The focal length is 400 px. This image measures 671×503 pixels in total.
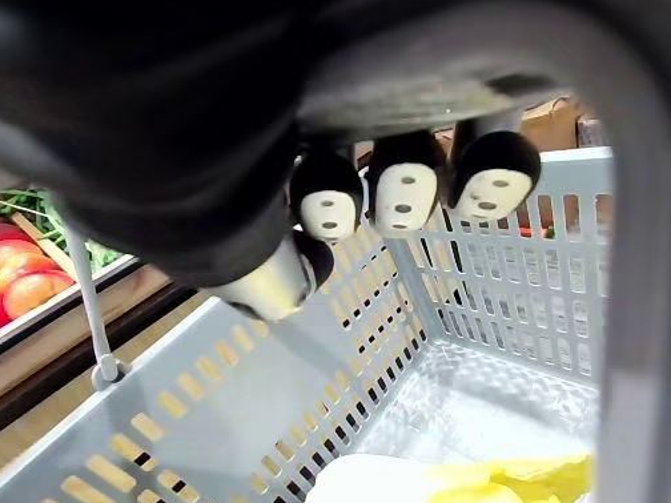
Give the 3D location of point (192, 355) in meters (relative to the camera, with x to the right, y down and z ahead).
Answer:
(-0.084, 0.062, 0.235)

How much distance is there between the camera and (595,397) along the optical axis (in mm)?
305

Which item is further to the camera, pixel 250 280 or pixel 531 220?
pixel 531 220

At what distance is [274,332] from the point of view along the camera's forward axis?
0.285 meters

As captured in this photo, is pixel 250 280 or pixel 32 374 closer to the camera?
pixel 250 280

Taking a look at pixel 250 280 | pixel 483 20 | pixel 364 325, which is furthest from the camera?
pixel 364 325

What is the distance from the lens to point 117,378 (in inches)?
8.57

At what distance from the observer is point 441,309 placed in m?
0.346

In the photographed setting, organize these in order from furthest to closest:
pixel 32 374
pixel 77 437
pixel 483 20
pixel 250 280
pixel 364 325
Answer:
pixel 32 374 > pixel 364 325 > pixel 77 437 > pixel 250 280 > pixel 483 20

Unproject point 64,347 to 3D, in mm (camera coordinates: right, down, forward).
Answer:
(-341, 122, 499)

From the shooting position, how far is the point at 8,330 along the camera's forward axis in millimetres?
455

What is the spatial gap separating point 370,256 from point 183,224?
27.0 centimetres

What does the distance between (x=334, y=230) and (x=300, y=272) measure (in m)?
0.014

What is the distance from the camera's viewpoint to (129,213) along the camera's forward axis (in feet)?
0.197

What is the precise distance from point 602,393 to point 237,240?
0.203ft

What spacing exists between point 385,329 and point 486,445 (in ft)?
0.385

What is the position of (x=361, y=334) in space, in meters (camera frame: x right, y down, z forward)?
(0.022, 0.072, 0.348)

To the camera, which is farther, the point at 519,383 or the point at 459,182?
the point at 519,383

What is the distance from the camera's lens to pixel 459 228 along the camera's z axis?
0.299m

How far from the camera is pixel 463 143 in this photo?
0.332 ft

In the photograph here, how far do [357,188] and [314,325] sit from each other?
0.231m

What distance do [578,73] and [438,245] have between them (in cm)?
28.5

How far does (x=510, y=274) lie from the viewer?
11.29 inches
